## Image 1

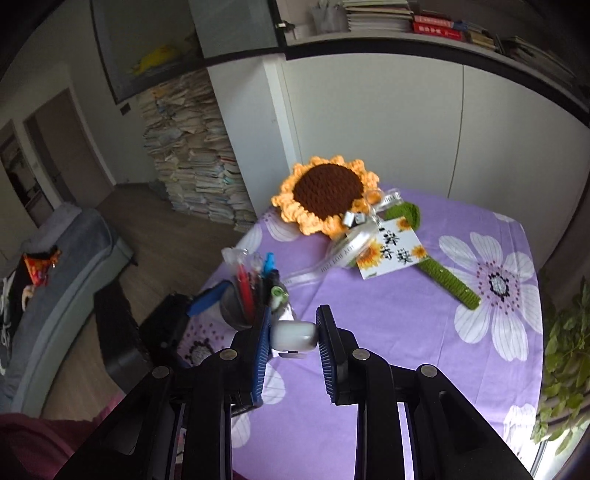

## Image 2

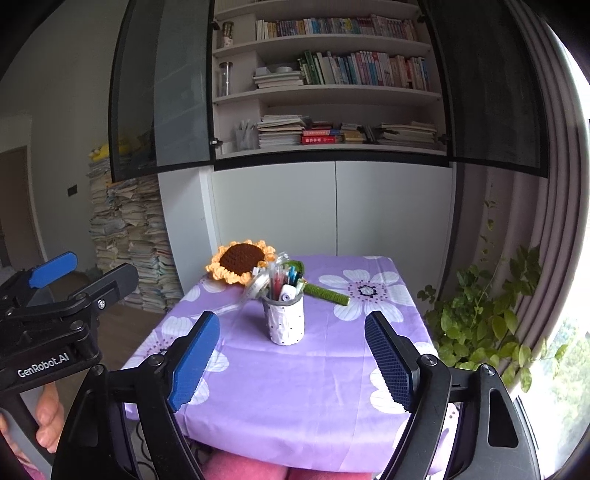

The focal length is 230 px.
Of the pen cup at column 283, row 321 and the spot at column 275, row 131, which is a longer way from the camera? Comparing the pen cup at column 283, row 321 with the spot at column 275, row 131, the object at greater depth is the spot at column 275, row 131.
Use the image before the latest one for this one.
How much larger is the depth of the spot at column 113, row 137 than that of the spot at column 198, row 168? Compared with the spot at column 198, row 168, the spot at column 113, row 137 is farther from the lens by 0.727 m.
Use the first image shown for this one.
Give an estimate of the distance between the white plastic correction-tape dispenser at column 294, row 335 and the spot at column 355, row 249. The straight-line distance between the white plastic correction-tape dispenser at column 294, row 335 and the spot at column 355, row 249 is 0.227 m.
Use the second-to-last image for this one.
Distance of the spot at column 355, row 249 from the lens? The spot at column 355, row 249 appears at a camera distance of 0.314 m.
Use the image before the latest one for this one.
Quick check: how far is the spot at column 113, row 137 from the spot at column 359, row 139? From the spot at column 113, row 137 to the spot at column 359, row 139 it is 2.900 m.
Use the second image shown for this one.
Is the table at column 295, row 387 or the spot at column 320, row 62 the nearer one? Checking the table at column 295, row 387 against the spot at column 320, row 62, the one with less depth is the table at column 295, row 387.
